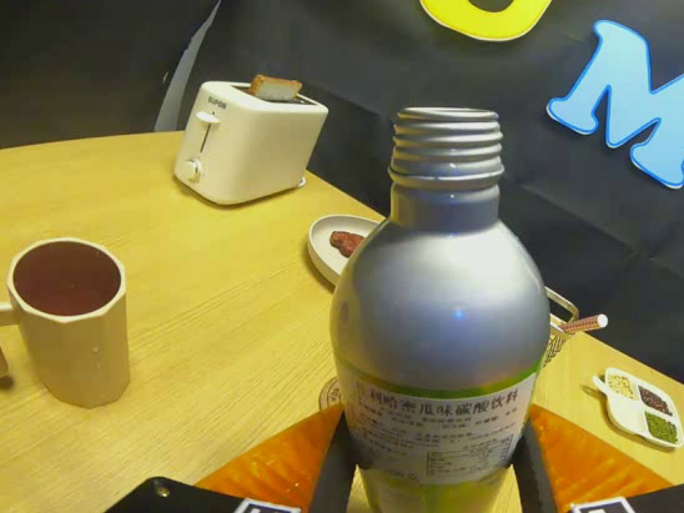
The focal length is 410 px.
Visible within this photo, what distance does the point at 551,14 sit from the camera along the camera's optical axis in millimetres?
584

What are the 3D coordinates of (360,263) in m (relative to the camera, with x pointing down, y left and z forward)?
(0.002, -0.004, 0.100)

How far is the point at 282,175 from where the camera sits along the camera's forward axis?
2.122ft

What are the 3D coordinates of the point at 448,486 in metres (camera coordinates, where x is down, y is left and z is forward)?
(0.084, -0.029, 0.107)

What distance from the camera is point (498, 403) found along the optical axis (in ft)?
0.299

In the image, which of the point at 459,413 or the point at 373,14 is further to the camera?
the point at 373,14

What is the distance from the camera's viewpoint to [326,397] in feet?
1.023

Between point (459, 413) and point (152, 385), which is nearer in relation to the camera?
point (459, 413)

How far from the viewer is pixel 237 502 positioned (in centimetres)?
7.8

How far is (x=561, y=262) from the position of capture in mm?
699

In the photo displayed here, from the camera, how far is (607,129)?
0.598 m

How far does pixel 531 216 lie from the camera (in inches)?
27.84

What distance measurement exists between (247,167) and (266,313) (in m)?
0.260

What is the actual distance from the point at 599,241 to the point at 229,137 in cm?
66.2

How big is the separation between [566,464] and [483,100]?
0.762 meters

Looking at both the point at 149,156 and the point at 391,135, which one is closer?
the point at 149,156

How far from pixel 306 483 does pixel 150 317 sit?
0.967 feet

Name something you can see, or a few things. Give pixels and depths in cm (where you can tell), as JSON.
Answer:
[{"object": "silver bottle", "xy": [438, 306], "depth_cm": 8.5}, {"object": "wooden table", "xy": [205, 343], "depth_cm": 33.5}, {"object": "small dish", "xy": [332, 239], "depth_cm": 55.4}, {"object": "stick", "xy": [583, 323]}, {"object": "white toaster", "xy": [247, 139], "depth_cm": 50.8}, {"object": "beige faceted cup", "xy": [71, 318]}]
